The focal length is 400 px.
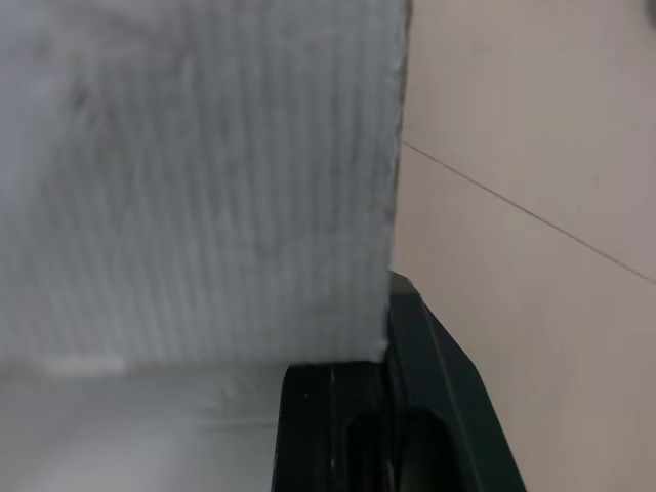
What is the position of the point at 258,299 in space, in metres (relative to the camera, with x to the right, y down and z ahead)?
(-0.011, 0.008, 0.061)

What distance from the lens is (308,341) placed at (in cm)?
6.3

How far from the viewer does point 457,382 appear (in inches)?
2.37

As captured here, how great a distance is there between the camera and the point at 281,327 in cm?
6.2

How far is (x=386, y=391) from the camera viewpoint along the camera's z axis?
0.06 meters

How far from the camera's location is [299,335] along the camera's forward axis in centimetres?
6.2

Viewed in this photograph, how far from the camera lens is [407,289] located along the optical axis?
70 millimetres

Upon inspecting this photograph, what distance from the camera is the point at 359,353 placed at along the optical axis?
0.212ft

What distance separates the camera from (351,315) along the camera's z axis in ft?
0.20

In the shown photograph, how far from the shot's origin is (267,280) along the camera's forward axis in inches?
2.38

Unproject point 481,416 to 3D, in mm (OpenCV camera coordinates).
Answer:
(22, 25, 59)

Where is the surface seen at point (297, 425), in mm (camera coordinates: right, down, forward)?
(-5, 25, 56)
